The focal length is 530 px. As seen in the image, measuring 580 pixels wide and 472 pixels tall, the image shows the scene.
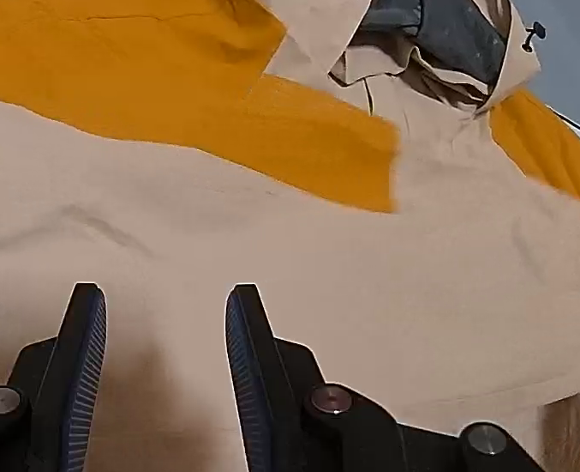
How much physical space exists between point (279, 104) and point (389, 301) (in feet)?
0.434

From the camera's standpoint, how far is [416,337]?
0.309m

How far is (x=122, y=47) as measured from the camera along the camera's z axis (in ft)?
0.929

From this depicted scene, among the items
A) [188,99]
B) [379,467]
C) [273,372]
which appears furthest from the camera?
[188,99]

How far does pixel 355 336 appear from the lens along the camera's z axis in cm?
28.9

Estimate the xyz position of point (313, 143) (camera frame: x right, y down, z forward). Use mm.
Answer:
(15, -53, 308)

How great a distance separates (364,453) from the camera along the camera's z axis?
7.4 cm

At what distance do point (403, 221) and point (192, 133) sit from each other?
144 millimetres

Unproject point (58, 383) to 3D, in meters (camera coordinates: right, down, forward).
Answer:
(-0.038, 0.027, 0.083)

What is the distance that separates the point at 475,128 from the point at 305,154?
18.3 centimetres

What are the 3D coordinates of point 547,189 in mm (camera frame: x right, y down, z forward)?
(228, -32, 424)

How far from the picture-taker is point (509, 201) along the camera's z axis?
39.0 centimetres

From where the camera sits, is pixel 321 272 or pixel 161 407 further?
pixel 321 272

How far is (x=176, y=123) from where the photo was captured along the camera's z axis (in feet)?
0.909

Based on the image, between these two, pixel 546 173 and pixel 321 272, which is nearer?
pixel 321 272

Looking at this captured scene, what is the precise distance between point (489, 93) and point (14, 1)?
348mm

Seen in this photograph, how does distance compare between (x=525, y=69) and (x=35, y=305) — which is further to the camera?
(x=525, y=69)

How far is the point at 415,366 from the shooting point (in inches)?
11.88

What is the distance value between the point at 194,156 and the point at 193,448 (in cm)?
15.0

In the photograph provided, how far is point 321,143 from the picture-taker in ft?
1.019

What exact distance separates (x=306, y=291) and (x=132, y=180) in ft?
0.357

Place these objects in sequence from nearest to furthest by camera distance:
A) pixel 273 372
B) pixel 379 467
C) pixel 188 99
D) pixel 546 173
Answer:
pixel 379 467 < pixel 273 372 < pixel 188 99 < pixel 546 173

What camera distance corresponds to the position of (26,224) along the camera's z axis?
0.730ft
